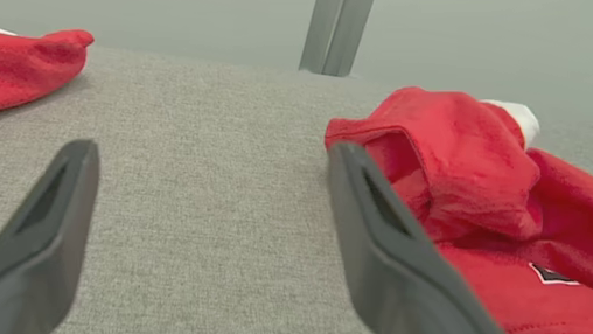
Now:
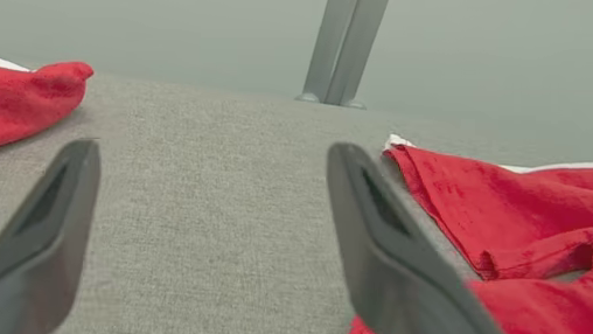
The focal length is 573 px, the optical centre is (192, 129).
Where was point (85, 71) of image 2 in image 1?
[86, 39]
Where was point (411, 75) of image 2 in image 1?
[405, 51]
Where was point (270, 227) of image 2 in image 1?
[264, 180]
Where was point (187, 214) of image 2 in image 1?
[185, 169]
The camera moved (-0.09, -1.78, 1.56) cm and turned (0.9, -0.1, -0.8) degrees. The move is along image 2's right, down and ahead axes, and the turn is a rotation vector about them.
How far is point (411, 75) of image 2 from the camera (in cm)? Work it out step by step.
Match in image 1: (405, 51)
Lens distortion: small
Without the rotation = (405, 51) rotated by (-0.9, 0.1, 0.8) degrees = (407, 63)
Shift in y = 63 - 75 = -12 px
Pixels from centre = 63 - 129 = -66 px
Depth = (focal length × move down - pixels from centre × move ahead) / shift = (573 × (-1.78) - (-66) × 1.56) / (-12) = (-1019.94 - (-102.96)) / (-12) = -916.98 / (-12) = 76.4 cm
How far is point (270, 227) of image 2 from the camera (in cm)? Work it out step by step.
Match in image 1: (264, 180)
Lens distortion: small
Without the rotation = (264, 180) rotated by (-0.9, 0.1, 0.8) degrees = (264, 190)
Shift in y = 190 - 227 = -37 px
Pixels from centre = 190 - 129 = 61 px
Depth = (focal length × move down - pixels from centre × move ahead) / shift = (573 × (-1.78) - 61 × 1.56) / (-37) = (-1019.94 - 95.16) / (-37) = -1115.1 / (-37) = 30.1 cm
